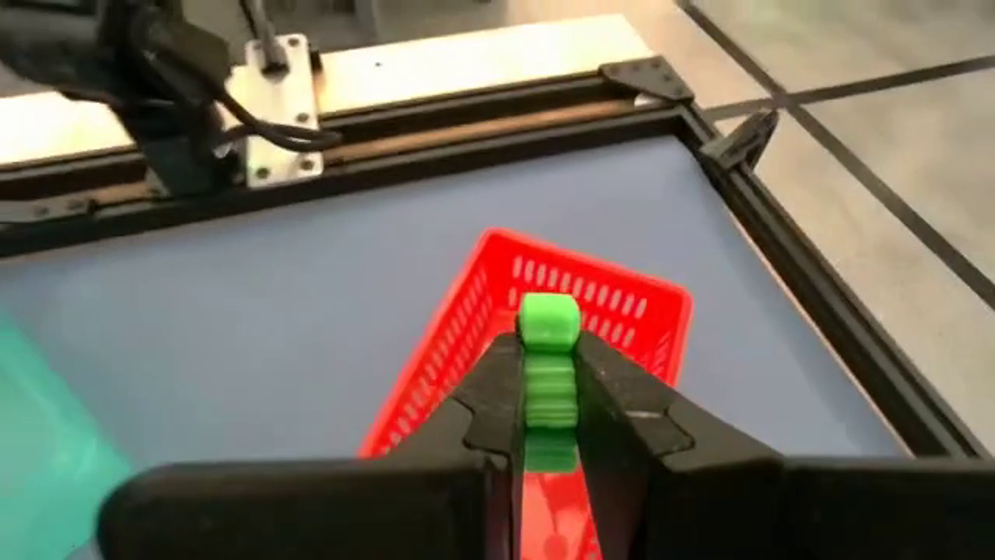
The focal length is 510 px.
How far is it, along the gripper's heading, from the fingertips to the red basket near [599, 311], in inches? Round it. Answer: The gripper's remaining advance to be level with the red basket near [599, 311] is 6 in.
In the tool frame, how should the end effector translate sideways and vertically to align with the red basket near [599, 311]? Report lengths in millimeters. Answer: The alignment correction needed for the red basket near [599, 311] in gripper coordinates is 47 mm right and 59 mm down.
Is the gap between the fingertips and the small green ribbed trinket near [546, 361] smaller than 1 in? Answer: Yes.
